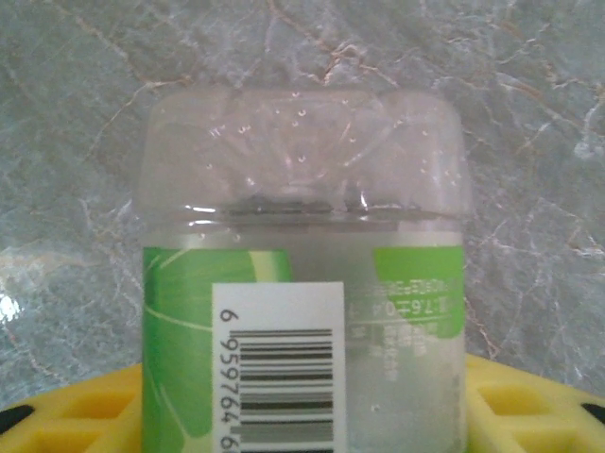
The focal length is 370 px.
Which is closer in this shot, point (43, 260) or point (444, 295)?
point (444, 295)

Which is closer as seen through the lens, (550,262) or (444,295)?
(444,295)

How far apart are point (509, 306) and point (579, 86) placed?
0.246 feet

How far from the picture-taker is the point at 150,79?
4.21 inches

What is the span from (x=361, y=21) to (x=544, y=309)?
10.6 cm

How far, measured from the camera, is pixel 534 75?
11.8 centimetres

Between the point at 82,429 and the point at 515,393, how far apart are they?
7.6 cm

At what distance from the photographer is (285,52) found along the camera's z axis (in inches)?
4.37

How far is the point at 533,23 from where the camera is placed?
11.9cm

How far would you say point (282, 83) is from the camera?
11.0 cm

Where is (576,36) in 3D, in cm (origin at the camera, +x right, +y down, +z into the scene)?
(9.1, -6.2, 12.0)

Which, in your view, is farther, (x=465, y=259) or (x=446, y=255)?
(x=465, y=259)

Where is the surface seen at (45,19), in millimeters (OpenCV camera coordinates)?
(-72, -59, 105)

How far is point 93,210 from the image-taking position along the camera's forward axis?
0.103 meters

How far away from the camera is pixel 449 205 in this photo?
4.14 inches

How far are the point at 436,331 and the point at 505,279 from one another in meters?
0.069

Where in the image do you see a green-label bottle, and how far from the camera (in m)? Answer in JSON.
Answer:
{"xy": [302, 311], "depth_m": 0.055}

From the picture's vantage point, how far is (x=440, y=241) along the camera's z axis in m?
0.061
